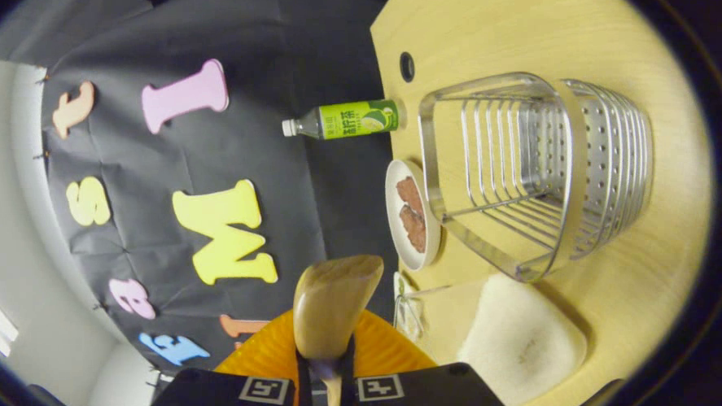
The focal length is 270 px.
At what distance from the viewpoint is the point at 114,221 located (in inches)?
24.80

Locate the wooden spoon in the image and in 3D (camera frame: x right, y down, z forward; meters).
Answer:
(331, 300), at (-0.009, 0.039, 0.087)

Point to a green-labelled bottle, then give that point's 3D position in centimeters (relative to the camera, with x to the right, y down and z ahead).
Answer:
(347, 120), at (-1.9, -16.0, 42.7)

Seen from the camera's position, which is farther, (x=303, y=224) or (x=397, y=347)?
(x=303, y=224)

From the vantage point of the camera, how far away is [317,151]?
2.194ft

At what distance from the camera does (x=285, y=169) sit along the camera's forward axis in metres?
0.669

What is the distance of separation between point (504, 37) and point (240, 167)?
67.1 centimetres

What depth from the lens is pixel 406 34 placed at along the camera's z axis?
0.327 meters

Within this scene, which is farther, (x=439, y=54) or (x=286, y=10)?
(x=286, y=10)

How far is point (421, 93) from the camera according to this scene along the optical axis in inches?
14.39

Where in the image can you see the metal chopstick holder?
[531,170]

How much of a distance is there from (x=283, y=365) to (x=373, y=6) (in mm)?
851

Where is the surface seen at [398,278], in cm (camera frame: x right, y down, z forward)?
(9.8, 21.3, 62.9)

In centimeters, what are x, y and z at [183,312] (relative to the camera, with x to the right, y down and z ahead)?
(-67.1, 50.1, 77.0)

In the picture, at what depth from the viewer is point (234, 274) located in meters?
0.755

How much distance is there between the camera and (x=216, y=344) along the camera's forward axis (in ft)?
2.693

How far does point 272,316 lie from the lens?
808mm

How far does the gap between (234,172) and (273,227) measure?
21.0cm

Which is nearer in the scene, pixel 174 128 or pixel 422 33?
pixel 422 33

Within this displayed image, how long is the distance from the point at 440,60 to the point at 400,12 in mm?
142
